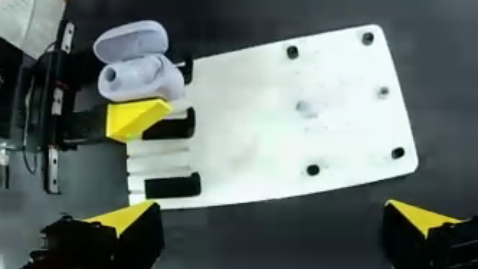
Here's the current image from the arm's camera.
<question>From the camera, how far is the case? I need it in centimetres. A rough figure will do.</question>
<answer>16 centimeters</answer>
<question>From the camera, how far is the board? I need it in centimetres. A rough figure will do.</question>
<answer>29 centimeters</answer>
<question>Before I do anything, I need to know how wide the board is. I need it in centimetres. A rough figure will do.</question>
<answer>22 centimeters</answer>
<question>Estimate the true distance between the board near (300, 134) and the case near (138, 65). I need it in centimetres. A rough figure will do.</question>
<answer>17 centimeters</answer>
